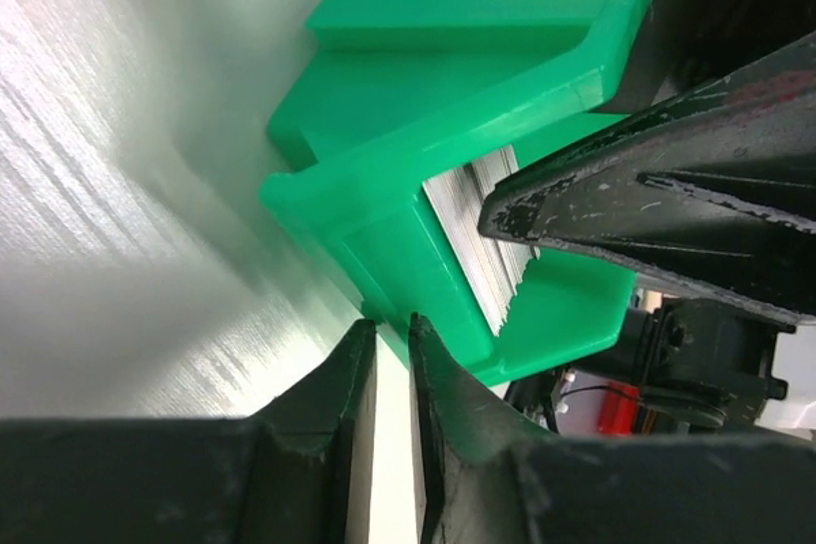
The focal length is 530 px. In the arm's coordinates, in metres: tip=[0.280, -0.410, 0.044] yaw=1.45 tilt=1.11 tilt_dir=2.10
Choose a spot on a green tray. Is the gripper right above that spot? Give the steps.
Green tray: at (482, 42)
Where the gripper would land: (315, 309)
Gap right in the picture ≈ -0.008 m, ignoring height (the point only appears right of the landing spot because of the viewpoint)
Gap up in the picture ≈ 0.073 m
Picture right, in the arm's axes = (cos(yaw), sin(yaw)) = (cos(1.45), sin(1.45)) = (0.121, 0.993)
Picture up, in the arm's axes = (-sin(yaw), cos(yaw)) = (-0.993, 0.121)
Move = gap right · picture right + gap up · picture up = -0.008 · (0.121, 0.993) + 0.073 · (-0.993, 0.121) = (-0.073, 0.001) m
Target = tip + move = (0.280, -0.410) + (-0.073, 0.001) = (0.207, -0.409) m
Distance to move = √((-0.073)² + 0.001²) = 0.073 m
Lined up (within 0.02 m)? 0.073 ≥ 0.02, so no
